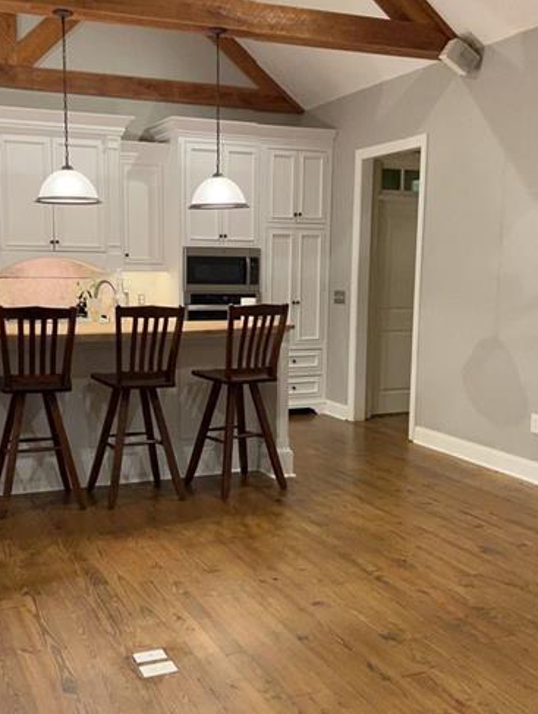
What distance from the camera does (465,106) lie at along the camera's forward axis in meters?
5.55

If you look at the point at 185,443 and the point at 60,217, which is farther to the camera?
the point at 60,217

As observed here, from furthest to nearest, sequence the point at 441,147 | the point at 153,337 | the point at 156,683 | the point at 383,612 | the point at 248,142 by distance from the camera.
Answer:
the point at 248,142, the point at 441,147, the point at 153,337, the point at 383,612, the point at 156,683

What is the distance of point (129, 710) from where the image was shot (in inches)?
92.9

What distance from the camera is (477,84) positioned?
17.8 ft

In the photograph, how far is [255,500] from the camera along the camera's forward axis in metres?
4.50

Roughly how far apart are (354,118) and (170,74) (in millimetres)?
1723

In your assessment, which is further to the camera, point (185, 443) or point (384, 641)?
point (185, 443)

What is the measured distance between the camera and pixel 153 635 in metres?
2.83

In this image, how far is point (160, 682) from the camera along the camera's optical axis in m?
2.52

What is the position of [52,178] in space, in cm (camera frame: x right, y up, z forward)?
(-129, 106, 470)

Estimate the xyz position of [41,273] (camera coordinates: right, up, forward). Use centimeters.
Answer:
(-192, 71, 667)

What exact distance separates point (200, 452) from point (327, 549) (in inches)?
49.7

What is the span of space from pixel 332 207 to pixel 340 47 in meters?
2.06

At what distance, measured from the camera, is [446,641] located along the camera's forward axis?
283 centimetres

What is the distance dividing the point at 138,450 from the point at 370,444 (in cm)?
198

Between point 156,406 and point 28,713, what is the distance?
7.37 feet

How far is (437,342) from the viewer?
5933 millimetres

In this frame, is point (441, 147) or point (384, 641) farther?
point (441, 147)

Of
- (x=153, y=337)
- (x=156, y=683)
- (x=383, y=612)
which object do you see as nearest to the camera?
(x=156, y=683)

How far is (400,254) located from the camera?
23.3 ft

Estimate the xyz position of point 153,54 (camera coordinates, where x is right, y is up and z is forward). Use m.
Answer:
(-1.04, 2.70, 7.13)

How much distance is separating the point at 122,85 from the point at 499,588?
217 inches
